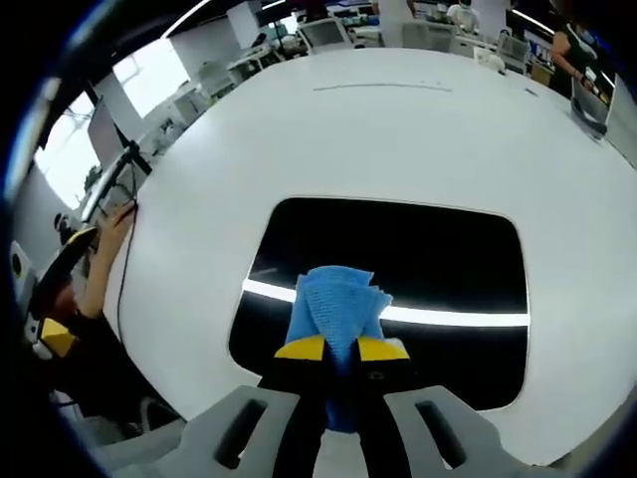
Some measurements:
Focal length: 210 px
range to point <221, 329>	15.2 cm.
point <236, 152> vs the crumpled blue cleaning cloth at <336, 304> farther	Point <236, 152>.
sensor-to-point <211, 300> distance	16.7 cm.
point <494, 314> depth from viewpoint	10.9 cm.
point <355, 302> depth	10.8 cm.
